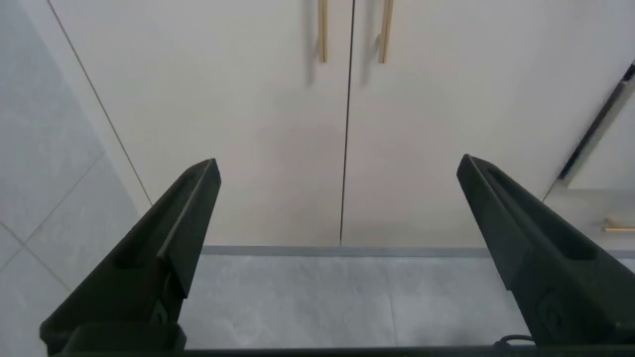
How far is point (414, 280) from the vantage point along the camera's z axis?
0.804 meters

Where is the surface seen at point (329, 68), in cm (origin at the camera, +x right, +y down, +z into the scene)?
(2.1, -16.5, 45.9)

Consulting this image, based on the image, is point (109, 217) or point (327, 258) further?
point (327, 258)

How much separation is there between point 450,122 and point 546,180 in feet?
0.806

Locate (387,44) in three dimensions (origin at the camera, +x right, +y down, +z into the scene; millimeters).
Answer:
(94, -181, 410)

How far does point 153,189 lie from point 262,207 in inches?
8.69

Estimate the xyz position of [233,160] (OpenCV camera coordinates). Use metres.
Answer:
(-0.148, -0.042, 0.578)

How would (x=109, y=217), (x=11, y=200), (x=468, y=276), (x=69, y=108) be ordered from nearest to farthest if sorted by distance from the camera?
(x=11, y=200), (x=69, y=108), (x=109, y=217), (x=468, y=276)

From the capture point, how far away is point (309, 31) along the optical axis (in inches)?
16.69

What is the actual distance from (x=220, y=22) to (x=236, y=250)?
0.580 metres

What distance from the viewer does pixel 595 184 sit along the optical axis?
0.591m

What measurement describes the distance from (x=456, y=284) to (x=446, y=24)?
629 millimetres

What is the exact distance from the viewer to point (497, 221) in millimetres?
99

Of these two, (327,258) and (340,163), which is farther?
(327,258)

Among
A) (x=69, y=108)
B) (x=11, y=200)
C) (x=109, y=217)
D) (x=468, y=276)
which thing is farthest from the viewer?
(x=468, y=276)

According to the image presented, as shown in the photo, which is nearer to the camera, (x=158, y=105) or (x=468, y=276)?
(x=158, y=105)

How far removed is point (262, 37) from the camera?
431 mm

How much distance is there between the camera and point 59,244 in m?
0.485

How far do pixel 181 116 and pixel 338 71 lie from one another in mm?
266

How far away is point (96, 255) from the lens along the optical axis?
56.3 centimetres

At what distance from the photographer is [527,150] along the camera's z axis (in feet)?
1.788

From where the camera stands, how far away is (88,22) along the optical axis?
42.3 centimetres

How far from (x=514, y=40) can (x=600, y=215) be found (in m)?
0.483
